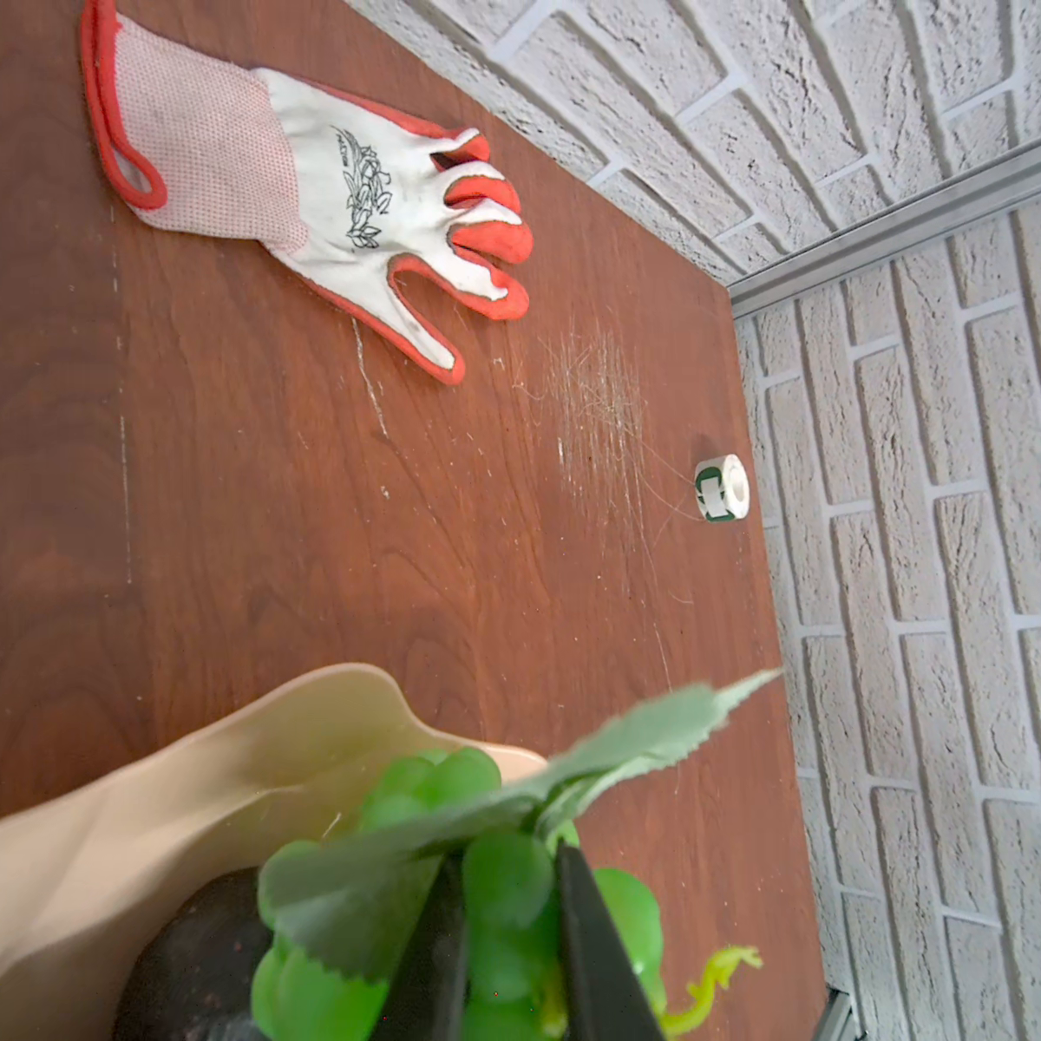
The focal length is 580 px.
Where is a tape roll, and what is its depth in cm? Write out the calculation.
Location: (723, 482)
Edges: (717, 458), (728, 520)
Size in pixels = sqrt((728 - 717)**2 + (520 - 458)**2) = 63 px
Physical size ~ 5.2 cm
Distance = focal length * physical size / size in pixels = 580 * 5.2 / 63 = 47.9 cm
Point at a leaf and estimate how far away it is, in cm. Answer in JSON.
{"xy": [335, 919], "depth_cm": 8.7}
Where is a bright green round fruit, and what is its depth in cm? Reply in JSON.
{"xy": [630, 901], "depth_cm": 9.1}
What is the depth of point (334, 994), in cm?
8.5
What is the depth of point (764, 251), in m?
0.610
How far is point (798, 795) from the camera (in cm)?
60.4
